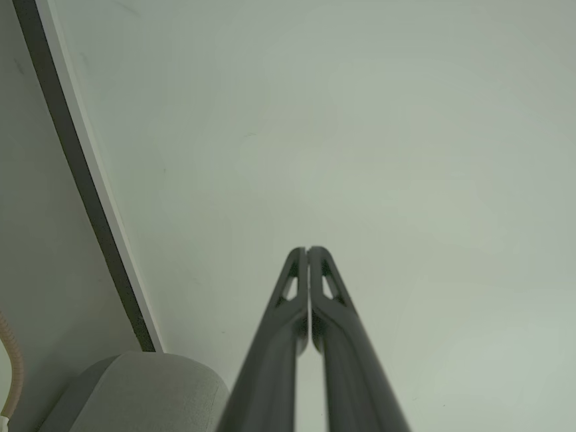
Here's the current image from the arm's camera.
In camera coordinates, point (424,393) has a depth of 975 millimetres.
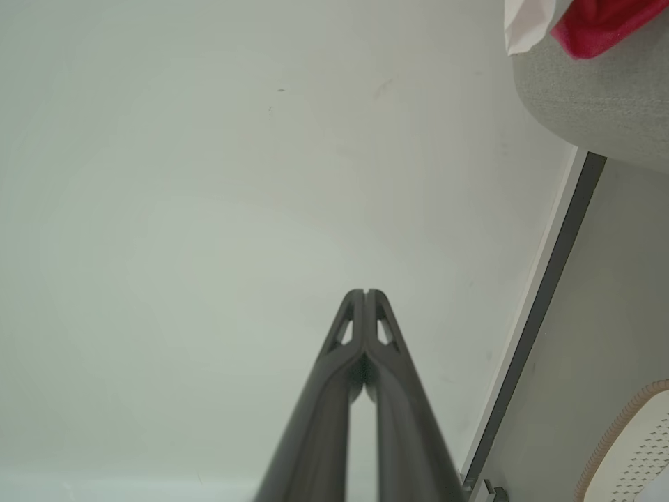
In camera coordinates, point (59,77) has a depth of 567 millimetres.
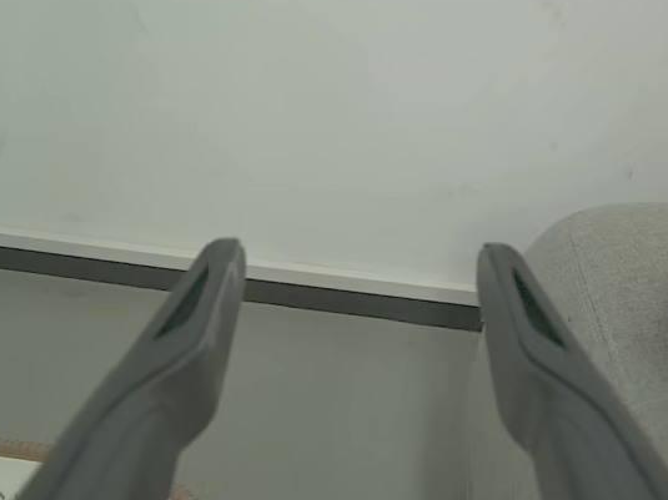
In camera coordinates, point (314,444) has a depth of 663 millimetres.
